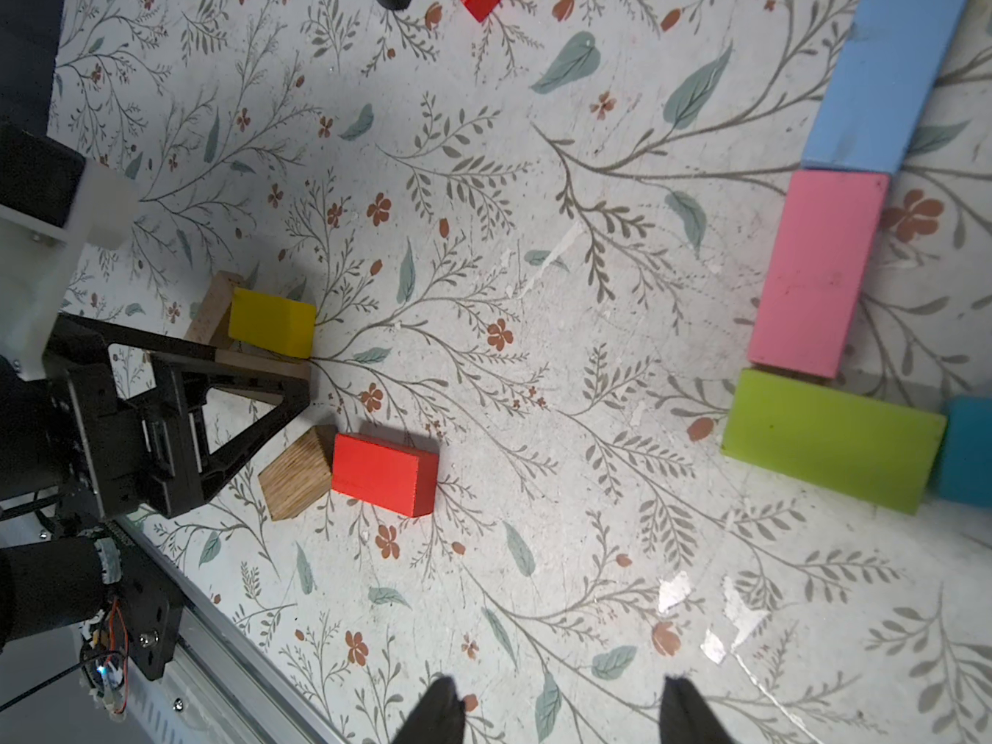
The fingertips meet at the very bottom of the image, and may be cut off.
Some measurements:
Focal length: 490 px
What is the lateral distance, with direction, from the gripper tips to the wooden block @ column 833, row 201 (centimeters)? Number only. Use signs: + is right. +8.6
Quick one: lateral offset from the jaws to the red block @ column 383, row 473 (centimeters)? Number only. Positive means right. -9.3
gap between jaw tips and the wood block @ column 848, row 442 (centimeters)? Number only. 12.0
In the wrist view, how should the gripper be shifted to sit in line with the yellow block @ column 270, row 320 (centimeters)? Number only. Count right and down as positive. [-17.4, -0.9]
On the wrist camera, does the arm need to shift up or down to be pointed dead at the wooden block @ column 833, row 201? up
